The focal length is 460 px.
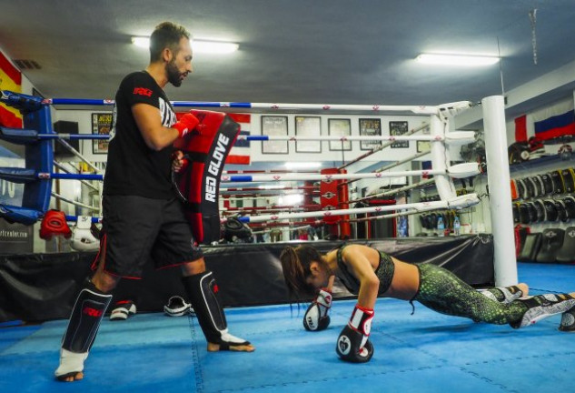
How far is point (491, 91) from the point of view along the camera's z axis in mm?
8070

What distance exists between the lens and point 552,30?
18.6 feet

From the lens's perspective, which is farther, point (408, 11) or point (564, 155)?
point (564, 155)

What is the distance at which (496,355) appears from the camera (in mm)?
1762

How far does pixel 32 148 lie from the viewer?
9.12ft

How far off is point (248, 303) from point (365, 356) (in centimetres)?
153

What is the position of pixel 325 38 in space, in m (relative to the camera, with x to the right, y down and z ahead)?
(0.46, -1.92, 5.56)

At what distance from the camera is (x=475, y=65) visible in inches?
266

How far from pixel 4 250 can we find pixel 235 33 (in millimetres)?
3338

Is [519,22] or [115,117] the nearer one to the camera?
[115,117]

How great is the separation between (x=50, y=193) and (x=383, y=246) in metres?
2.24

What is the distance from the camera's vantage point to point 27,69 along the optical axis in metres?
6.09

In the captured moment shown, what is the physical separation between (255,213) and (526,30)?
16.9 ft

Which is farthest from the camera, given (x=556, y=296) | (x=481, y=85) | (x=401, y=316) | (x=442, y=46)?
(x=481, y=85)

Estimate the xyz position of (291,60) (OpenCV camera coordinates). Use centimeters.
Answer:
(5, -184, 619)

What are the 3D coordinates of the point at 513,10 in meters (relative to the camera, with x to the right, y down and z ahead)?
(2.52, -2.07, 5.09)

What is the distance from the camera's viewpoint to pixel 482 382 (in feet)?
4.75

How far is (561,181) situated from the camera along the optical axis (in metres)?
6.79

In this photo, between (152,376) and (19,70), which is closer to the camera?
(152,376)

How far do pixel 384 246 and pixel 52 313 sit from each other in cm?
227

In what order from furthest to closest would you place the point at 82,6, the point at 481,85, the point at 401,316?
the point at 481,85
the point at 82,6
the point at 401,316

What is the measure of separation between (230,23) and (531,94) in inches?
206

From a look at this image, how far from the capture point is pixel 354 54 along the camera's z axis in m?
6.06
